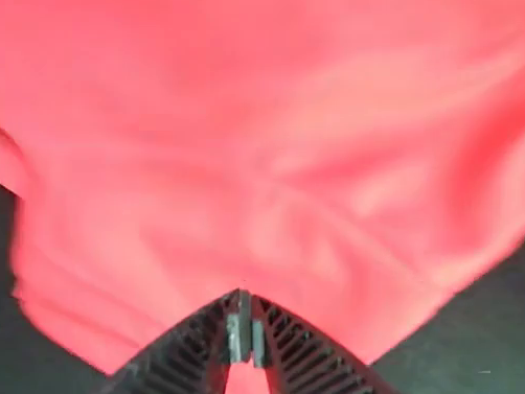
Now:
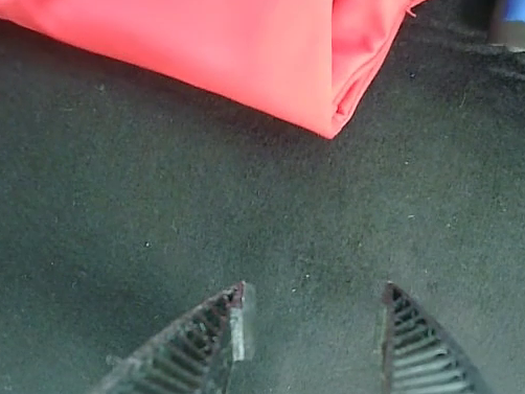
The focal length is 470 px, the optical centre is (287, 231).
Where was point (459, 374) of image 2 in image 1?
on the gripper
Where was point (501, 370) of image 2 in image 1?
out of view
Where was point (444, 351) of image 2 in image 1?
on the gripper
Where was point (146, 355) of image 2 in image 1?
on the gripper
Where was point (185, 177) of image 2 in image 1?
hidden
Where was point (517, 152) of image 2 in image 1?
out of view
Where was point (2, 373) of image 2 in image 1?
out of view
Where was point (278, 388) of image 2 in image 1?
out of view
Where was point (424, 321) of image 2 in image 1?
on the gripper
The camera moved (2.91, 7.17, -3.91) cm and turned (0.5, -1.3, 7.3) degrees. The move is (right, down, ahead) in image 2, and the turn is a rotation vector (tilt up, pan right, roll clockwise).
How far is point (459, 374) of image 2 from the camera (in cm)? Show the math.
Same point in image 1: it moves with the camera, so can't triangulate
Estimated depth ≈ 9.7 cm
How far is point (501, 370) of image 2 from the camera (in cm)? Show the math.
Same point in image 1: out of view, so can't triangulate
Estimated depth ≈ 25.7 cm
